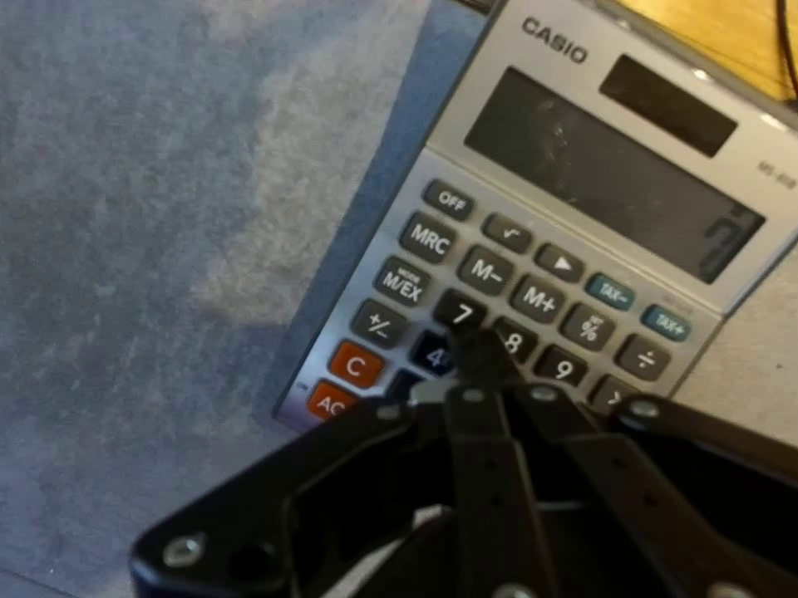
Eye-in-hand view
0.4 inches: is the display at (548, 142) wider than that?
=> Yep.
